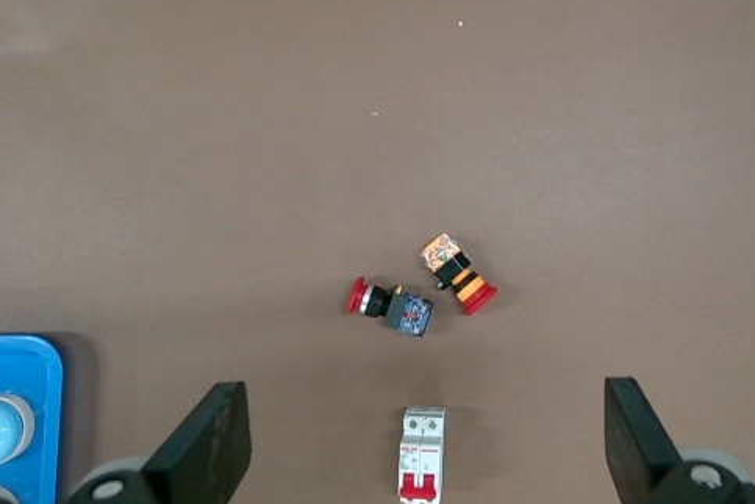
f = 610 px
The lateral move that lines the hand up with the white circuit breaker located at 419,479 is 26 mm to the left.
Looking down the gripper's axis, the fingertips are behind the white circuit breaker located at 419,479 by 327 mm.
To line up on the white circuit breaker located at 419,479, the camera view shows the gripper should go down.
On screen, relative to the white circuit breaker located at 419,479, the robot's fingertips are higher.
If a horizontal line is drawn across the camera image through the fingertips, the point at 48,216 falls above it.
